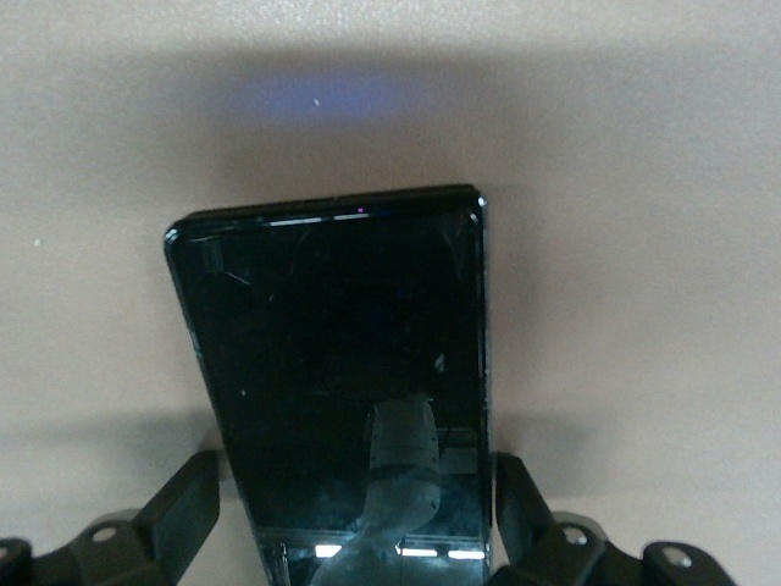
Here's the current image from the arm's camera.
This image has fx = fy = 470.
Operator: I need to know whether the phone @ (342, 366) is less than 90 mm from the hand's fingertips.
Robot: yes
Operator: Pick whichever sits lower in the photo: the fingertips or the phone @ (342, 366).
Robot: the fingertips
